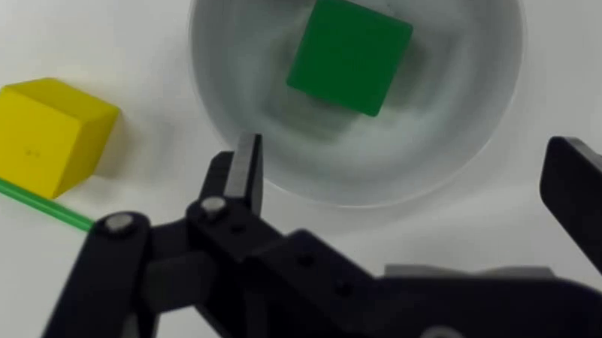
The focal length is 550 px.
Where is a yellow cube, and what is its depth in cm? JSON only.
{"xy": [50, 121], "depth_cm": 29.1}
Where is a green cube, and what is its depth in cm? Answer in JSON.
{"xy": [354, 42], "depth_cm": 26.9}
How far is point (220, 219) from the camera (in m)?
0.112
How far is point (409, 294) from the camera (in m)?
0.083
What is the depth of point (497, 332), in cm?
8.6
